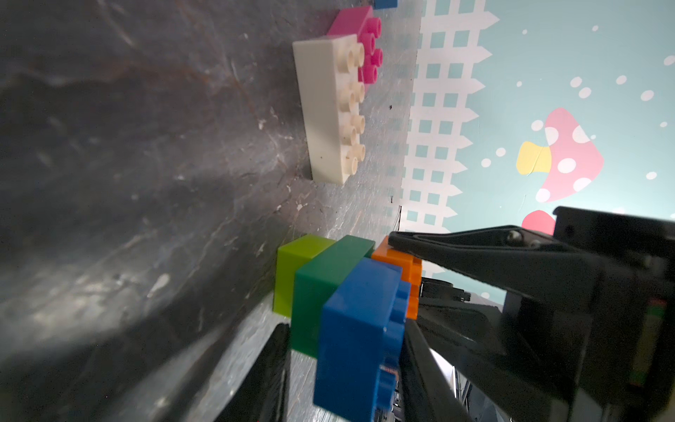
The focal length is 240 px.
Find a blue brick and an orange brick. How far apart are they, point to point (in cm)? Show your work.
Blue brick: at (366, 306), depth: about 8.3 cm
Orange brick: at (385, 254), depth: about 13.5 cm
Offset across the image: about 1.8 cm
Depth offset = 13.5 - 8.3 = 5.2 cm
Straight-line distance = sqrt(offset across the image^2 + depth offset^2) = sqrt(1.8^2 + 5.2^2) = 5.5 cm
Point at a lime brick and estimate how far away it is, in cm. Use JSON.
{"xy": [296, 252], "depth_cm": 11.2}
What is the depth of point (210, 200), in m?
0.073
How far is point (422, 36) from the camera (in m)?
0.551
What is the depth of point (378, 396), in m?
0.081
